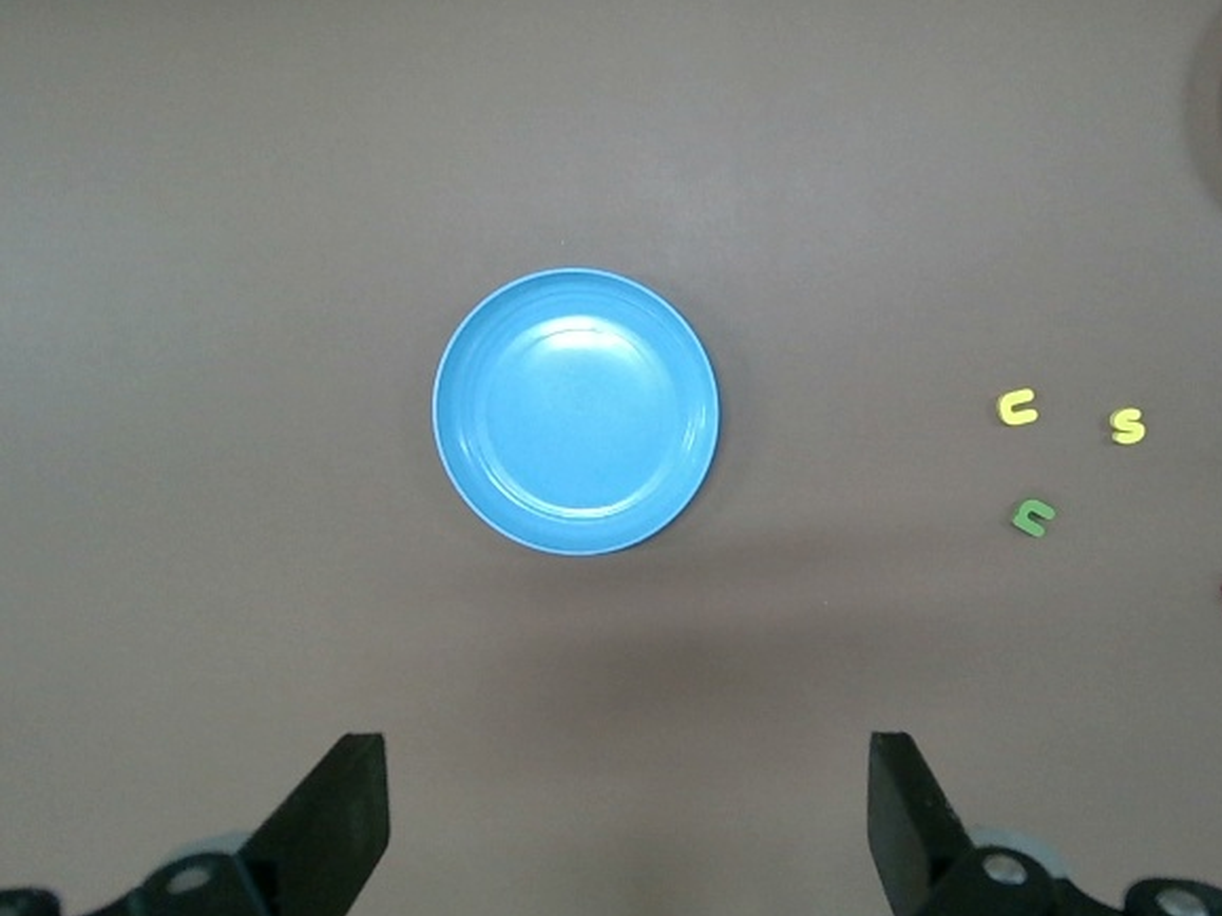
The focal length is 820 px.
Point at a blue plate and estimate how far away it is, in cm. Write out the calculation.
Pixel: (575, 410)
Endpoints: (433, 412), (720, 412)
Apparent size = 720 - 433 = 287 px
Real size ~ 19.9 cm
Distance from the camera = focal length * real size / apparent size = 820 * 19.9 / 287 = 56.9 cm
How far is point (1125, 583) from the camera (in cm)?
58.5
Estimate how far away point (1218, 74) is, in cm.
54.6
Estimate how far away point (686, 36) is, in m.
0.555
